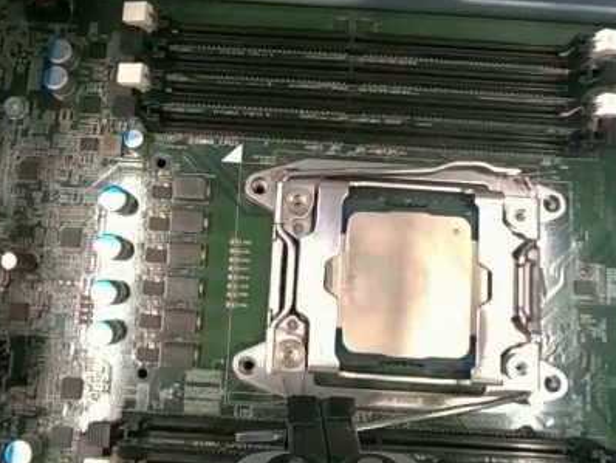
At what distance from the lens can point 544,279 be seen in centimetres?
19.8

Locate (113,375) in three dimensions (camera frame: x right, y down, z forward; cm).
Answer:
(-6.0, 4.4, 18.9)

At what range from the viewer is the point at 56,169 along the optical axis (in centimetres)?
19.3

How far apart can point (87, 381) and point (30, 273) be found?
38 millimetres

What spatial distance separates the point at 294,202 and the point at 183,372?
0.06 metres

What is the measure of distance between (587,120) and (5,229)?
0.611ft

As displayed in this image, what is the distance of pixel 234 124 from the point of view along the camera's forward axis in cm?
19.5

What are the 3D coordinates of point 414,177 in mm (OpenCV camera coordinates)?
(34, -17, 197)

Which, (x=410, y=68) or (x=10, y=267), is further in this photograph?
(x=410, y=68)

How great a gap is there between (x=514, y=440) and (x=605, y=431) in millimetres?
29

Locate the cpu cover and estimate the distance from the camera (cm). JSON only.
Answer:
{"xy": [308, 276], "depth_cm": 18.9}

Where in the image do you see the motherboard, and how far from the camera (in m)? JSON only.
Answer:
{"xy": [20, 319], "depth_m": 0.188}

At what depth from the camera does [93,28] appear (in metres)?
0.20

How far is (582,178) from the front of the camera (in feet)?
0.66

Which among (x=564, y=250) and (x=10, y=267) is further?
(x=564, y=250)

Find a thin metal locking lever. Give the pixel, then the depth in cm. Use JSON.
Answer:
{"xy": [448, 411], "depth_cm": 19.1}

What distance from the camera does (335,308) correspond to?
0.614ft

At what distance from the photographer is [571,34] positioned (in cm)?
20.4

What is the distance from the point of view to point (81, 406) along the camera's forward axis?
7.38 inches
